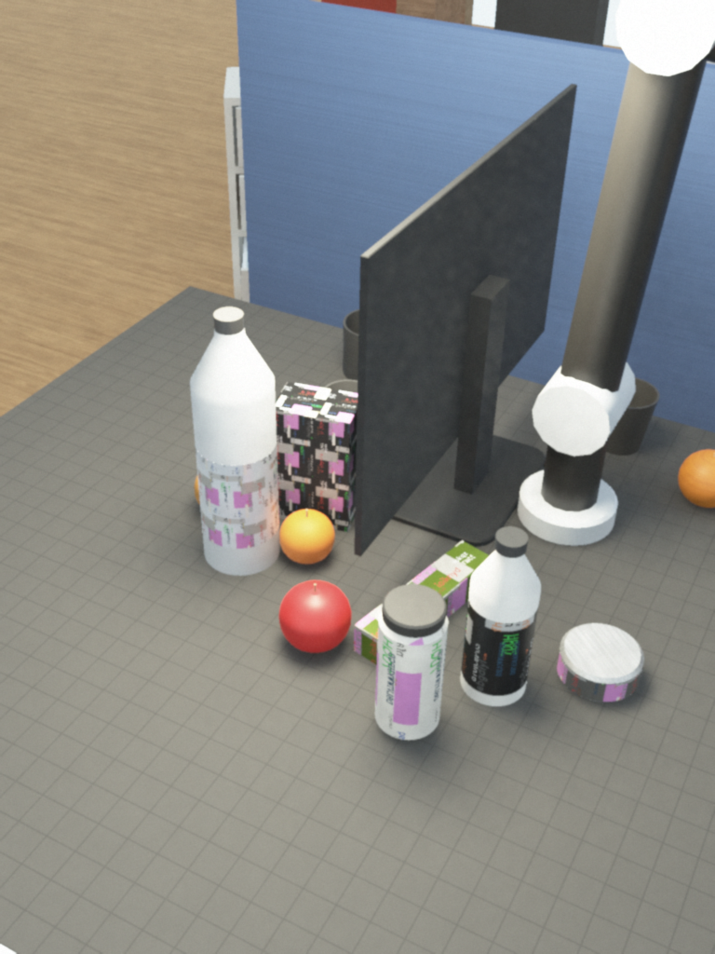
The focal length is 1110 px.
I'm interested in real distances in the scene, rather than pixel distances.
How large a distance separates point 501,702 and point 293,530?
305mm

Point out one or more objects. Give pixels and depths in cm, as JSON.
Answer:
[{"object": "jar", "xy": [411, 661], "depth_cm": 100.8}, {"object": "box", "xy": [317, 452], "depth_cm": 127.3}]

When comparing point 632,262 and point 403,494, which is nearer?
point 632,262

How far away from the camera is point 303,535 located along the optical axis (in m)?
1.247

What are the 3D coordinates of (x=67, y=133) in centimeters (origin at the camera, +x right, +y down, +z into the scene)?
(-112.4, -133.0, 430.7)

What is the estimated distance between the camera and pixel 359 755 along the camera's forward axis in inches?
41.89

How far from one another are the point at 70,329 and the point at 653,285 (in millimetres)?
1897

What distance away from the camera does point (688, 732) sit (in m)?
1.093

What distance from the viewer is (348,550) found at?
1305 millimetres

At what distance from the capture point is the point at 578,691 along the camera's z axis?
1.121 metres

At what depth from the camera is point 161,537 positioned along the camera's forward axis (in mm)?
1318

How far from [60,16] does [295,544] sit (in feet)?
17.133

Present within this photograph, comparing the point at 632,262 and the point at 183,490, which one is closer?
the point at 632,262

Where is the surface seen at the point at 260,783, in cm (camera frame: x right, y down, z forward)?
(-9.1, 28.6, 103.5)

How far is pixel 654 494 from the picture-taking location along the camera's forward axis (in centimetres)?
140.2

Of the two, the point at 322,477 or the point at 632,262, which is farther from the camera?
the point at 322,477

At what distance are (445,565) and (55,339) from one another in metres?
2.087

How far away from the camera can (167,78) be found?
4.871 m
